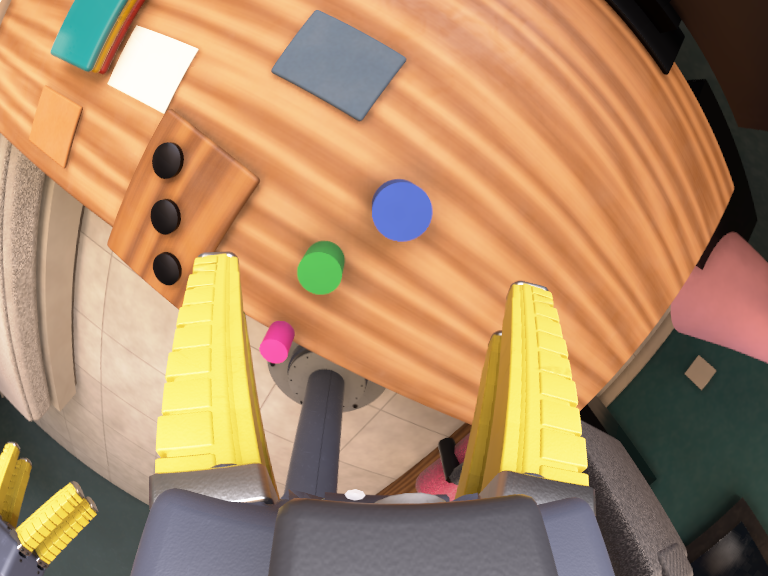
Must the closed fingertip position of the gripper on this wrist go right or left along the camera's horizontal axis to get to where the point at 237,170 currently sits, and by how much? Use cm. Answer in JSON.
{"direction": "left", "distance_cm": 15.8}

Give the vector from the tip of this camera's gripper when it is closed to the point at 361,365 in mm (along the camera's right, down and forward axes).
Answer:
(-27, 100, 286)

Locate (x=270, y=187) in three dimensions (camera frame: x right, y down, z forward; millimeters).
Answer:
(-128, -114, 331)

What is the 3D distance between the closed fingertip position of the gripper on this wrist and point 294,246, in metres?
0.243

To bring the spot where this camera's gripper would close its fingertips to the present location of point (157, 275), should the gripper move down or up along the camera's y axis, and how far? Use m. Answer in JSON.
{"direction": "up", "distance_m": 0.024}

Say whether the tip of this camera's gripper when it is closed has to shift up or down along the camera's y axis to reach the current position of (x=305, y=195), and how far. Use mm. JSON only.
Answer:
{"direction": "up", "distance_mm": 112}

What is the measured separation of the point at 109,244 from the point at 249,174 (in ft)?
0.821

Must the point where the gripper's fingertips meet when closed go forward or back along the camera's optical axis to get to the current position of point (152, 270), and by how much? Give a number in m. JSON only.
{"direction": "forward", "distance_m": 0.202}

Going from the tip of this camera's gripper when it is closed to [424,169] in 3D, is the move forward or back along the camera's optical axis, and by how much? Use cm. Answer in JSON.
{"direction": "forward", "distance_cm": 18.5}

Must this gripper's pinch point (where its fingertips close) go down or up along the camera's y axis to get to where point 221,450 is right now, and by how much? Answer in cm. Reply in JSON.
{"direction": "down", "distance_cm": 2.5}

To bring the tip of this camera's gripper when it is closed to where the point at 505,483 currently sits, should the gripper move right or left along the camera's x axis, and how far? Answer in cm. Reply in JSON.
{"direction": "right", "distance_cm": 3.0}

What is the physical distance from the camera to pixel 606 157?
0.324 metres

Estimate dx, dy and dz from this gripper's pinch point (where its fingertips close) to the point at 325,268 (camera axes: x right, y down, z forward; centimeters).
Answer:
(-5.6, -2.8, 17.9)

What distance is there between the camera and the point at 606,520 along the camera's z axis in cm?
37.7

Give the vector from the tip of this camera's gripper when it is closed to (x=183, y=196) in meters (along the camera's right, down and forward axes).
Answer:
(-0.234, -0.117, 0.168)

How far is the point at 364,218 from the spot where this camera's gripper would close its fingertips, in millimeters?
223

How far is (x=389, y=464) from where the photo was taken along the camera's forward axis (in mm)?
1665

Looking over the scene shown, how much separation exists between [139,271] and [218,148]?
8.23 inches

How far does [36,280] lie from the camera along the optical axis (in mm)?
829

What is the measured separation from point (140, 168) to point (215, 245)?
0.149 metres
